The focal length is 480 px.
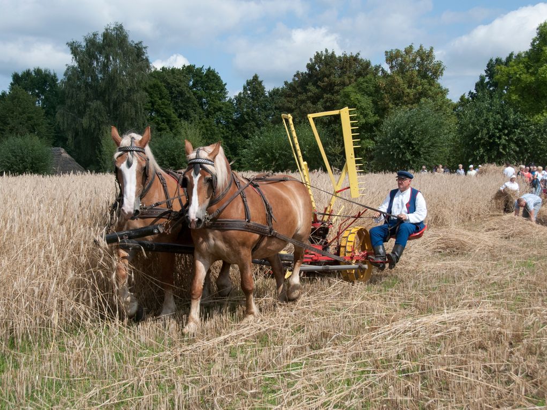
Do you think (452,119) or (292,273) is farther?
(452,119)

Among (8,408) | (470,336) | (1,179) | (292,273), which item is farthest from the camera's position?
(1,179)

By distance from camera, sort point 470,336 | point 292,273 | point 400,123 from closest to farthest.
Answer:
point 470,336 < point 292,273 < point 400,123

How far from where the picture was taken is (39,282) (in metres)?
4.31

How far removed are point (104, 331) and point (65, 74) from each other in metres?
38.3

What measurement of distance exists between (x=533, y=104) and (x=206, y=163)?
31.8 m

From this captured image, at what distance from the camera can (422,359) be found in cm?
384

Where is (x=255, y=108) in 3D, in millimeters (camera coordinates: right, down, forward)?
(-1876, -10204, 50970)

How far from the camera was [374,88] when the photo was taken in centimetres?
3583

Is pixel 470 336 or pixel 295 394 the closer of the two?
pixel 295 394

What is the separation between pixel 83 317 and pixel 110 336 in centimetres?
33

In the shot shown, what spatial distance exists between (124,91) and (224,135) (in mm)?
13860

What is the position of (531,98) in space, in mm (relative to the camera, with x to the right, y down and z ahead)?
(16120, -6701, 30674)

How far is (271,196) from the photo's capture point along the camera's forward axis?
210 inches

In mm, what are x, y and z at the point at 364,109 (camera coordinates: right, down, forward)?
(6400, -6671, 34061)

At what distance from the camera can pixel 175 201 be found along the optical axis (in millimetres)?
5172

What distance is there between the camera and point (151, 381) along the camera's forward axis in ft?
11.6

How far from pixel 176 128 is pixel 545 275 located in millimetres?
42658

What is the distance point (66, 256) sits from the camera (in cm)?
454

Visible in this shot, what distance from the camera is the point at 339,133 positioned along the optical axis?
116 feet

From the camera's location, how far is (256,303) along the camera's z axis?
5716 millimetres

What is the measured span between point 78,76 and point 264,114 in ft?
62.6

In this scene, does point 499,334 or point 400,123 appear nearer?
point 499,334
